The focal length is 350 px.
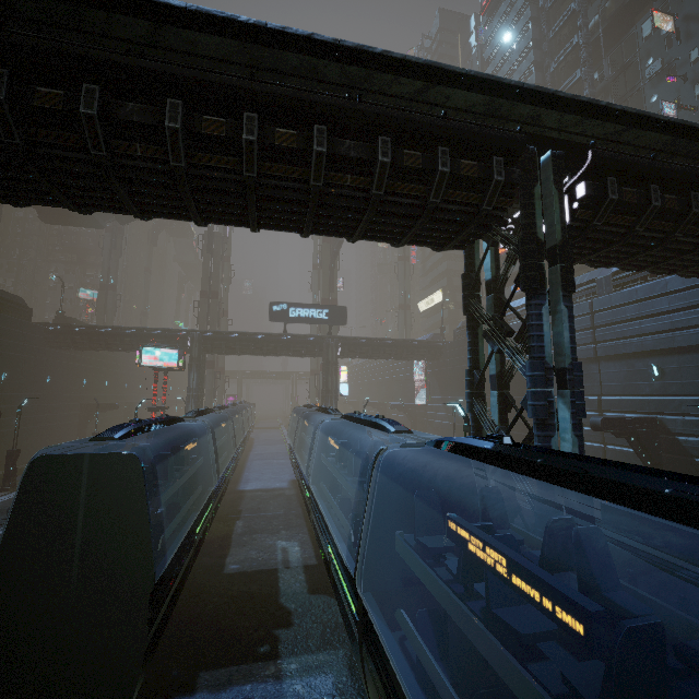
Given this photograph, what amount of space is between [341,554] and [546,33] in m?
57.5

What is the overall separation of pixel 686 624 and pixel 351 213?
8351 mm

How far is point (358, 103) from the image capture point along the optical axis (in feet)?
23.2

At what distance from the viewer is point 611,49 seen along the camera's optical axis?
34.8 m

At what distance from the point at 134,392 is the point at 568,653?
61419 mm

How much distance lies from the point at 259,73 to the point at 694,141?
10.3m

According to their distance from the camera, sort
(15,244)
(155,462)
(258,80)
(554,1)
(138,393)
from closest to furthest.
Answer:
(258,80), (155,462), (554,1), (138,393), (15,244)

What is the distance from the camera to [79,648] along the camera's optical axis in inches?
258

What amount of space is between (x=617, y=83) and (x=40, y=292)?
92432 millimetres

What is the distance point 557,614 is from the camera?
2492mm

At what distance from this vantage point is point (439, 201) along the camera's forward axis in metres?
7.89

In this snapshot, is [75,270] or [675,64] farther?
[75,270]

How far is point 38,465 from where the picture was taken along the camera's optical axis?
6.77 meters

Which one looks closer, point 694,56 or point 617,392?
point 617,392

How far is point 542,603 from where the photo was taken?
263cm

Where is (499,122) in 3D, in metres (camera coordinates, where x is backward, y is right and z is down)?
(-8.02, 3.45, -5.20)

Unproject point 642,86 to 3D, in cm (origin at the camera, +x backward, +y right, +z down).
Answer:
(-3150, 2643, -2367)

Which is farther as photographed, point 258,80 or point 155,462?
point 155,462

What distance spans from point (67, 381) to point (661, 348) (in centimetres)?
4825

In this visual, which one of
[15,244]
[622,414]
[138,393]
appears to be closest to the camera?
[622,414]

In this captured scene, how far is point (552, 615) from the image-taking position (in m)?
2.54

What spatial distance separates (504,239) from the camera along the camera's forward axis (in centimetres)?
916

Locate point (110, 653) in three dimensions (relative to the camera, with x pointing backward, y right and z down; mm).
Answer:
(-6641, -4534, 5779)
